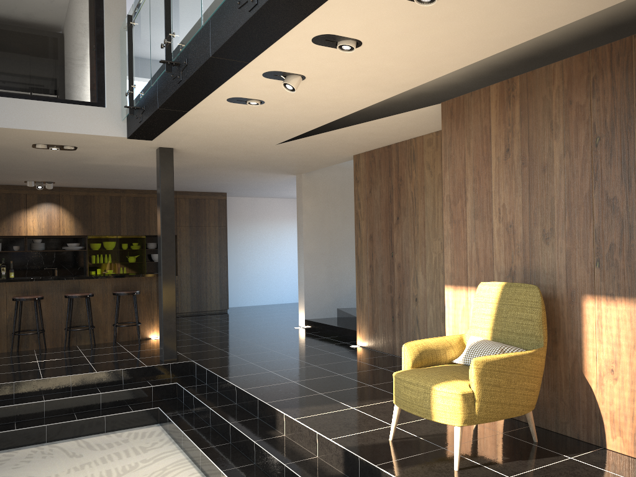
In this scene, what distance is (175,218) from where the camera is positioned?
11884 mm

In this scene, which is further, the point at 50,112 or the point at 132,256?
the point at 132,256

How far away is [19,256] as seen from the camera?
11.1 m

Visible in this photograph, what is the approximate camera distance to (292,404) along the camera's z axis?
4.90 m

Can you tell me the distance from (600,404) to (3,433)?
5.34m

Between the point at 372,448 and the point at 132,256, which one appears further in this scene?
the point at 132,256

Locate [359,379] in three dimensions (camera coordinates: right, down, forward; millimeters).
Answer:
(432, 1398, 5758)

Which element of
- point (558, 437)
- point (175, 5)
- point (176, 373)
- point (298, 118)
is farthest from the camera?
point (176, 373)

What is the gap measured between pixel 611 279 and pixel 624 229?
0.34m

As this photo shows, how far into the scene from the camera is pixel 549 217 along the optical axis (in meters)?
4.05

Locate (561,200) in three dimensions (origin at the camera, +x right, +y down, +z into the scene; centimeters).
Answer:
(175, -32, 396)

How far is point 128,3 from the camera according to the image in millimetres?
9726

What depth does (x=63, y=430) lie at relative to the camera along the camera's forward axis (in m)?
5.68

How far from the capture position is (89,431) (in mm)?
5805

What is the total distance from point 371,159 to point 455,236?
2.79 m

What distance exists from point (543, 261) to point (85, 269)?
1011 centimetres

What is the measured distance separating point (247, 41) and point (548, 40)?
252 cm

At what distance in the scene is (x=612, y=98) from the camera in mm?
3610

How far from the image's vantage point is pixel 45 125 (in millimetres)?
5888

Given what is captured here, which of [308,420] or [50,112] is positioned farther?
[50,112]

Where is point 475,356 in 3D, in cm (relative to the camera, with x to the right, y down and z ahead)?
(113, 79, 394)

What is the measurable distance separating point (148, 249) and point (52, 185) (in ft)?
8.30

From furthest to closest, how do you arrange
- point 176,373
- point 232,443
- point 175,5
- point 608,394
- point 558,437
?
1. point 176,373
2. point 232,443
3. point 175,5
4. point 558,437
5. point 608,394
